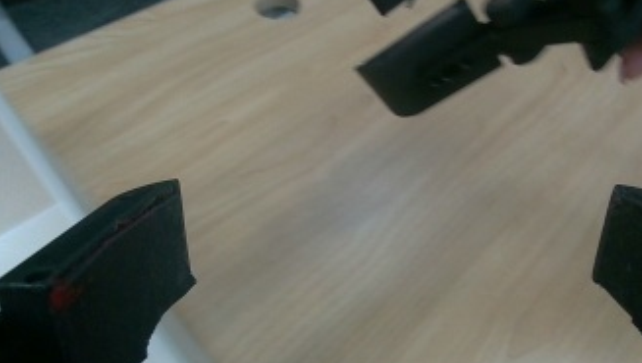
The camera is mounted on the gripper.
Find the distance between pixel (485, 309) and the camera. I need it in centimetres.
27.5

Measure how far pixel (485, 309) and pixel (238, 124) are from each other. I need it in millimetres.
244

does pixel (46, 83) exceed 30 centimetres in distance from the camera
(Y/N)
Y

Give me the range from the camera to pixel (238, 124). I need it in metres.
0.370

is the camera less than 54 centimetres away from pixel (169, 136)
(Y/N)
Y

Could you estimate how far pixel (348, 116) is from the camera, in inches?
14.7

